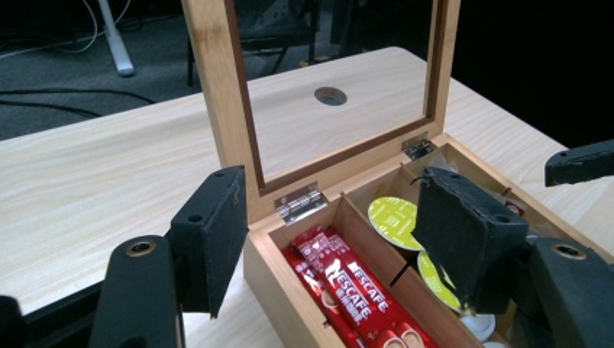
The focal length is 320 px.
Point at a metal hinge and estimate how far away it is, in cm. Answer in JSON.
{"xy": [303, 202], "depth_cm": 23.3}
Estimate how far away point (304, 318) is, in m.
0.177
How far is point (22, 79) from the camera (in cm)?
135.2
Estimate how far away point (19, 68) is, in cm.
140.1
